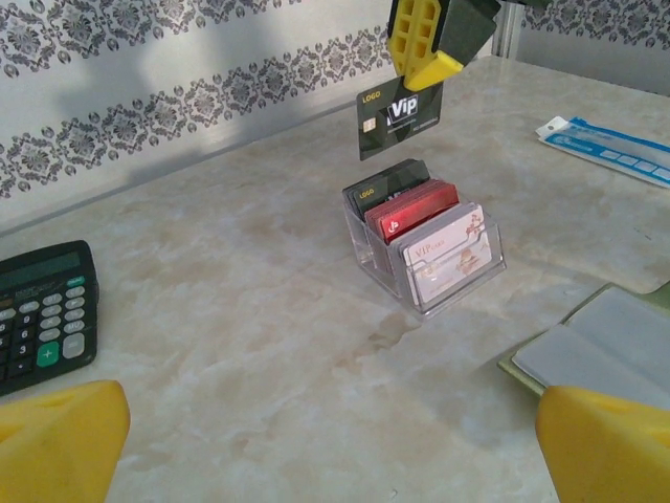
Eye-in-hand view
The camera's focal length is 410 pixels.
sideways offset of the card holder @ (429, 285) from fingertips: 8.3 cm right.
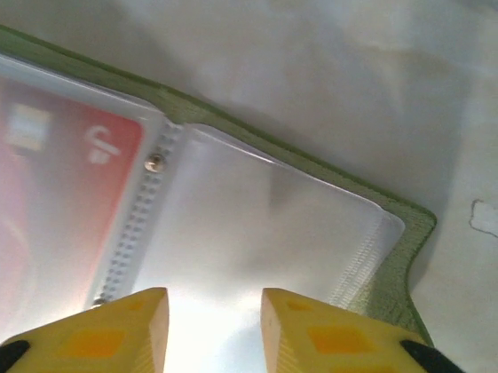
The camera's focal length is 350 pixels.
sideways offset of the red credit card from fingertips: 6.5 cm left.
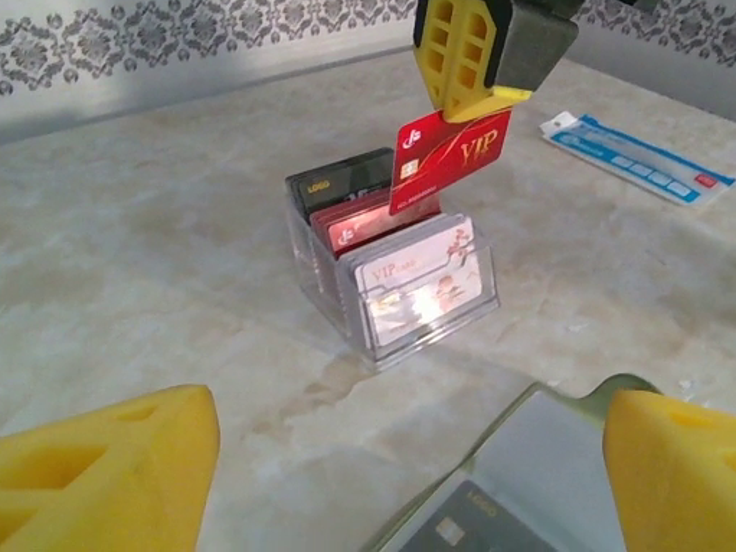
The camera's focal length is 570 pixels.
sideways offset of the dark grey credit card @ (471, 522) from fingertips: 2.8 cm right.
